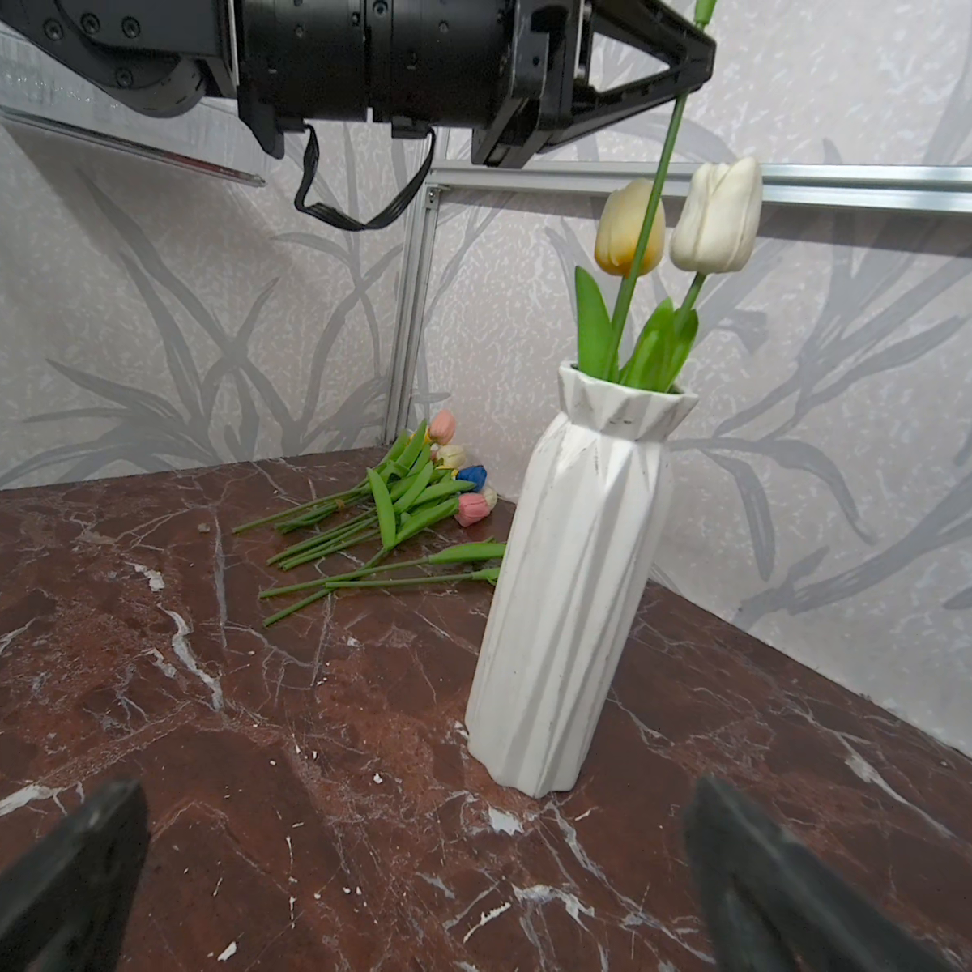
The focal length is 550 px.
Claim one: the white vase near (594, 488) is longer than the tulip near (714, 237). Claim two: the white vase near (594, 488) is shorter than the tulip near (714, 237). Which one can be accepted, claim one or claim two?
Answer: claim one
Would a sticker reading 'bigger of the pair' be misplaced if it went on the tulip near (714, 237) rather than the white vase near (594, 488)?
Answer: yes
